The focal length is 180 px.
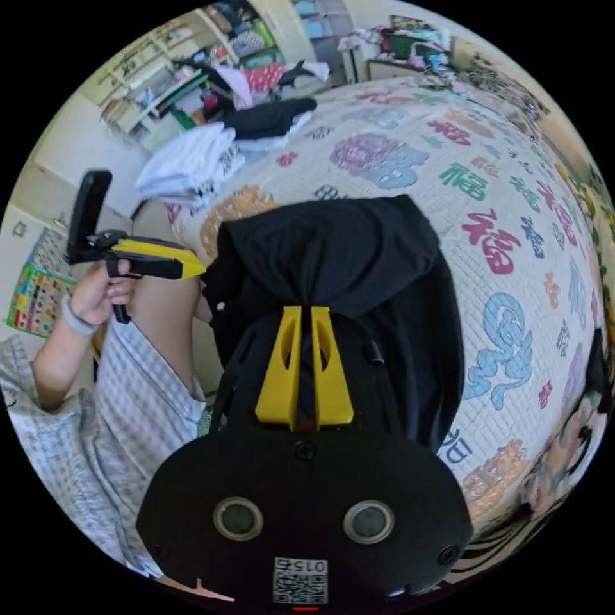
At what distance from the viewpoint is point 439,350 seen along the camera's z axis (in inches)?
6.94

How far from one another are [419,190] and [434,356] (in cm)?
25.0

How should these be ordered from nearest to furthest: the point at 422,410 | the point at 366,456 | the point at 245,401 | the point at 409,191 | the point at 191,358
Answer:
the point at 366,456, the point at 245,401, the point at 422,410, the point at 409,191, the point at 191,358

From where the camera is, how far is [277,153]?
0.31 metres

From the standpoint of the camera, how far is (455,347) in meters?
0.17

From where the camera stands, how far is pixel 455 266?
0.18 m

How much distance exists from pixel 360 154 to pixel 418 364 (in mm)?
367

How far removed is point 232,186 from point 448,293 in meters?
0.45

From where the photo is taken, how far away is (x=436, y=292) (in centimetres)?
18.2

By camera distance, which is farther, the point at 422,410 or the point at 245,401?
the point at 422,410

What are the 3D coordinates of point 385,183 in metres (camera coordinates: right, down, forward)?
(0.128, -0.209, 0.230)

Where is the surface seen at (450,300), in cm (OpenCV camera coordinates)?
(17.1, -1.4, 17.3)

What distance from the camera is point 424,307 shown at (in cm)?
19.0

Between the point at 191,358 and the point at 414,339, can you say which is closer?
the point at 414,339

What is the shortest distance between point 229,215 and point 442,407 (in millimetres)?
463

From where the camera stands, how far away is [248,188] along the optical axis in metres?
0.30

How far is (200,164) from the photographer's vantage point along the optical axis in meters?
0.27

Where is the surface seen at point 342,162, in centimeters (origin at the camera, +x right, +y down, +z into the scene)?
(6.5, -27.6, 25.9)

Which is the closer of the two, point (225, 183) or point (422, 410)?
point (422, 410)

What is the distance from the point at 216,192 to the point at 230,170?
6.6cm

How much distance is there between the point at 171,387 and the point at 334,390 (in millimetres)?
300

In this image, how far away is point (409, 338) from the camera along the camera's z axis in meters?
0.19

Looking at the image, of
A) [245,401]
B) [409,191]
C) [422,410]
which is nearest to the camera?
[245,401]
